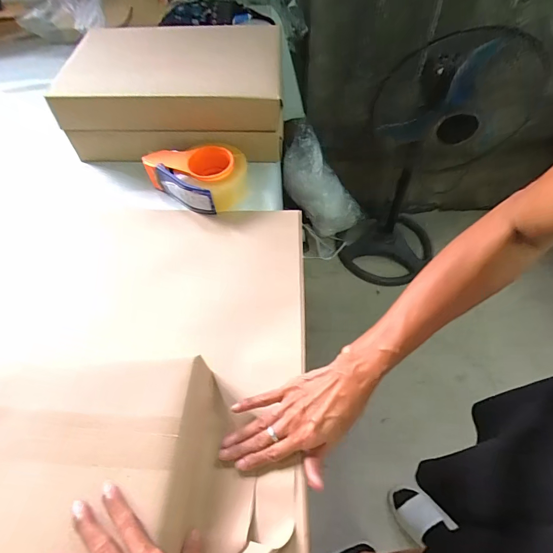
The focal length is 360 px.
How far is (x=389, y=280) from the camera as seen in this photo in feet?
5.13

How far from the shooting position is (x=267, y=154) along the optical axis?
2.261 ft

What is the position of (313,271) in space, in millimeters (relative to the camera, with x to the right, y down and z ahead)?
(161, -21, 1560)

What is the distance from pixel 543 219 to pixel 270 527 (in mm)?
372

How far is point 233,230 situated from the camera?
1.961ft

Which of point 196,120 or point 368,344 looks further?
point 196,120

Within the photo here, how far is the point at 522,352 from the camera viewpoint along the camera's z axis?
52.91 inches

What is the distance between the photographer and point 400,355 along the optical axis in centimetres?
36.2

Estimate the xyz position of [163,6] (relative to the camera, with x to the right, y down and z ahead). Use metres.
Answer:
(-0.324, -0.776, 1.038)

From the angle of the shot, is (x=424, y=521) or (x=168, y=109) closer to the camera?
(x=168, y=109)

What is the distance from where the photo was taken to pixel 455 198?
5.921 feet

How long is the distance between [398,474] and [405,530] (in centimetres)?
20.8

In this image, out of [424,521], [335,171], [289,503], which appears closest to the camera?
[289,503]

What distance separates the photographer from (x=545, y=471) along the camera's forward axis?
380 millimetres

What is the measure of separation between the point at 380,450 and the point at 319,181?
1037 mm

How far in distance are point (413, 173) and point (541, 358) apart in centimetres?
83.0

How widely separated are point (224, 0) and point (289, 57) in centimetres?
27.8

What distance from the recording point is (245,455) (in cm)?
38.6

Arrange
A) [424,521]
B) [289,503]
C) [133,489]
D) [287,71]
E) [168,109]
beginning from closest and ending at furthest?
[133,489] → [289,503] → [168,109] → [424,521] → [287,71]

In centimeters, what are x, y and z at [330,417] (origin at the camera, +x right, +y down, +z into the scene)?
(5.4, 14.1, 36.1)

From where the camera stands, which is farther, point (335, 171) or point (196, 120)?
point (335, 171)

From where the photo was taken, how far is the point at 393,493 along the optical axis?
3.666 feet

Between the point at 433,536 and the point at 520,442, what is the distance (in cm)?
77.4
